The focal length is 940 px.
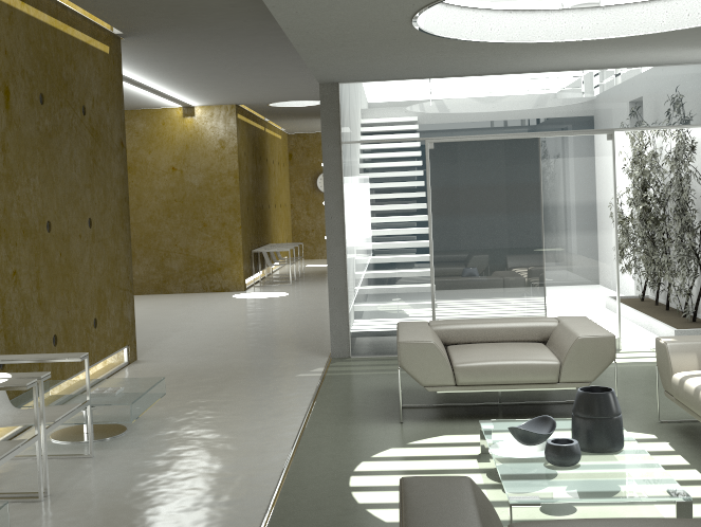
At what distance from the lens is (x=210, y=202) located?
1644 centimetres

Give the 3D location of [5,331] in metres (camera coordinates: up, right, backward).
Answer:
(-0.47, -2.38, -6.43)

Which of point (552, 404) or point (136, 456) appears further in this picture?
point (552, 404)

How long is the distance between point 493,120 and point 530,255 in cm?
135

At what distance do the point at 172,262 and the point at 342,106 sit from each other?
8.18m

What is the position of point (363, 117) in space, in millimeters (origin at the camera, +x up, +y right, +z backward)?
(1420, 123, -9123)

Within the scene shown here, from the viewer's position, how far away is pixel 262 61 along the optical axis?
11534 millimetres

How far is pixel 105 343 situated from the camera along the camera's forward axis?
28.3 ft

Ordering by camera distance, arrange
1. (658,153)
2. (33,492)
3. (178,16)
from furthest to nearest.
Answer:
1. (658,153)
2. (178,16)
3. (33,492)

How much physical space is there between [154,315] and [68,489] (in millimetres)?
8231

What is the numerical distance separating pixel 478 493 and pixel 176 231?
13776 mm

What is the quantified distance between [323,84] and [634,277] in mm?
5124

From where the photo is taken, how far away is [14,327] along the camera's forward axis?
657cm

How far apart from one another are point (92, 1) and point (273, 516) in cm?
488

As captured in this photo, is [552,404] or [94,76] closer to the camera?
[552,404]

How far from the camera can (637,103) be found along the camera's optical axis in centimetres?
899

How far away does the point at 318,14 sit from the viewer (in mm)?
5680

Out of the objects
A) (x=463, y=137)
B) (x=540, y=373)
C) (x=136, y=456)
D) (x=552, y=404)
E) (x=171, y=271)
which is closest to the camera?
(x=136, y=456)

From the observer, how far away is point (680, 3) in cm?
685

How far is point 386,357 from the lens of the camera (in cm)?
922

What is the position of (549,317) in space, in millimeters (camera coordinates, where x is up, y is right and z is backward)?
(-418, 1531, -7310)

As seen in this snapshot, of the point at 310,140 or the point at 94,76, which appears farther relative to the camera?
the point at 310,140

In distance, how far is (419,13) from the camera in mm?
5755
